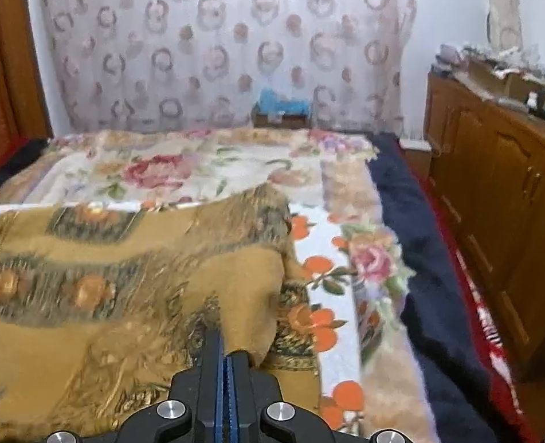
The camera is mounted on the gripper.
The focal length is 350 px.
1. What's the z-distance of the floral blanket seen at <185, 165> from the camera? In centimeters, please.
Approximately 120.5 centimeters.
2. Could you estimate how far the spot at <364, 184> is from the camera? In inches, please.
42.0 inches.
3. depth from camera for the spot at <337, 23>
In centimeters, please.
About 177.1 centimeters from the camera.
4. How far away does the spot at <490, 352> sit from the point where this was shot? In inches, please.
The camera is 21.7 inches from the spot at <490, 352>.
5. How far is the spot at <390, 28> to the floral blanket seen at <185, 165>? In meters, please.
About 1.460 meters, straight-line.
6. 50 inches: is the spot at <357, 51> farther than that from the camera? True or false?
true
